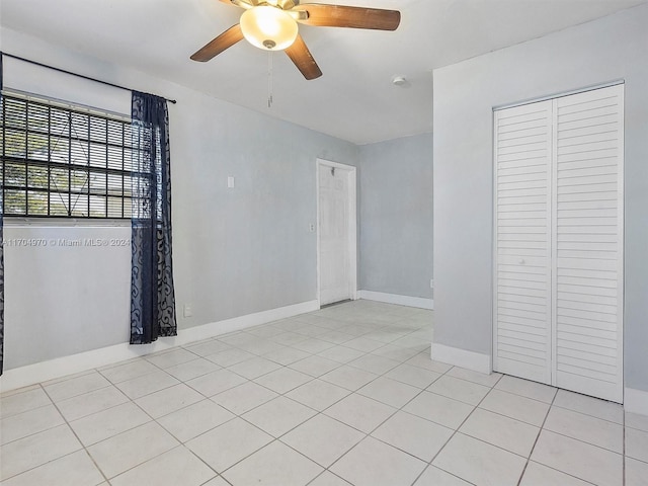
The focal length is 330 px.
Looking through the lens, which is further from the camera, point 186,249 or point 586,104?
point 186,249

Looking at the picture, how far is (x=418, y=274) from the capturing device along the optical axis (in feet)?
16.3

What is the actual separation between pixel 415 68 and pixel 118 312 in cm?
329

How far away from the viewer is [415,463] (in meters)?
1.61

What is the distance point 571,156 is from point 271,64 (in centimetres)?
238

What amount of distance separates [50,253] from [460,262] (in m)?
3.21

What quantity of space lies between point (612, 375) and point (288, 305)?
10.5ft

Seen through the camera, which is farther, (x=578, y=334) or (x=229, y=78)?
(x=229, y=78)

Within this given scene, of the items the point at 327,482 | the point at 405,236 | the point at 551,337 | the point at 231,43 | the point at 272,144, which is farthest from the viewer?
the point at 405,236

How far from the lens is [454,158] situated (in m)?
2.79

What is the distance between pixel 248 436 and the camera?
1817 millimetres

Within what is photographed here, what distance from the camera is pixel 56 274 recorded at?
2.54m

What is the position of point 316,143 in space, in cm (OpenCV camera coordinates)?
(-11, -142, 475)

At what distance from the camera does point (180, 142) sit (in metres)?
3.27

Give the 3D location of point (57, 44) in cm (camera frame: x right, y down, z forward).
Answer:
(-200, -149, 250)

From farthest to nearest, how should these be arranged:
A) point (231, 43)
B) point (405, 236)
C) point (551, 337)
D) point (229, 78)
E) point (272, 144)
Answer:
point (405, 236) → point (272, 144) → point (229, 78) → point (551, 337) → point (231, 43)

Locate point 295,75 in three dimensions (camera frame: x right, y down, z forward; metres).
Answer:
(-0.26, -1.49, 2.96)

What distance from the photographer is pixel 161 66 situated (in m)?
2.86

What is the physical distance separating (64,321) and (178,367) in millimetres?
927

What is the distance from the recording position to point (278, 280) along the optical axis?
423 cm

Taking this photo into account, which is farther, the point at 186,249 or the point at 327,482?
the point at 186,249

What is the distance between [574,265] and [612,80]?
1.23m

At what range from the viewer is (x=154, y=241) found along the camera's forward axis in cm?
296
